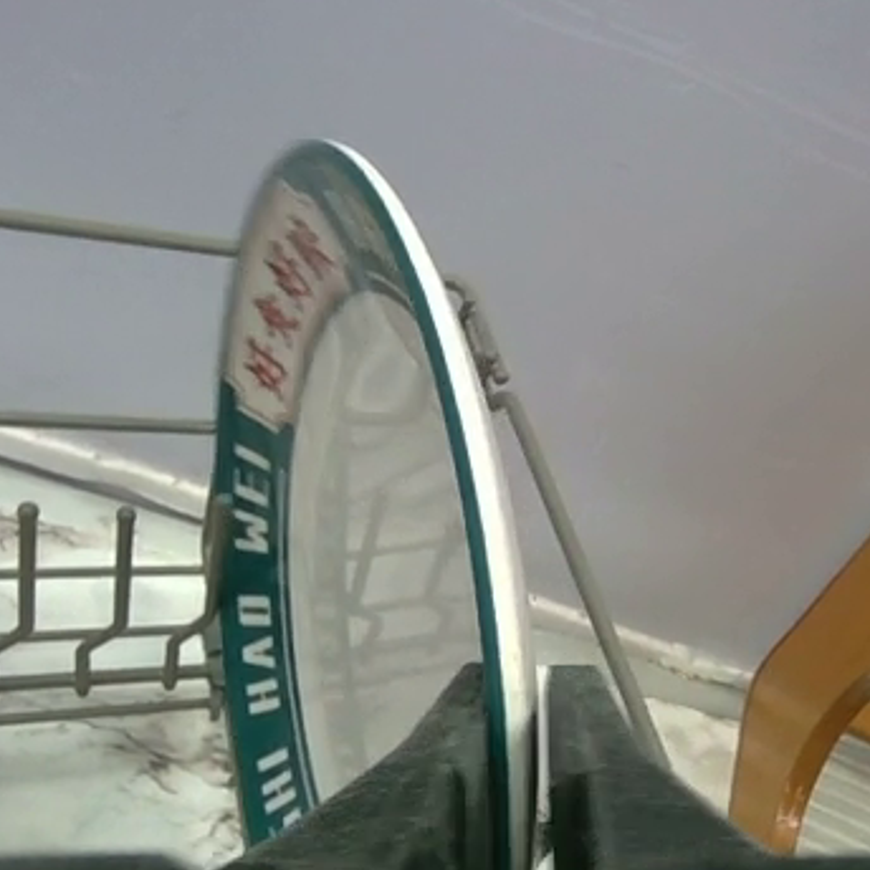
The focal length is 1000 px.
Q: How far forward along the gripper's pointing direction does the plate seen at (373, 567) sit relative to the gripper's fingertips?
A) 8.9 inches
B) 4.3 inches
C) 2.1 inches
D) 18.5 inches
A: C
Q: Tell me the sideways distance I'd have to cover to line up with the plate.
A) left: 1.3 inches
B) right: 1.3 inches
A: A
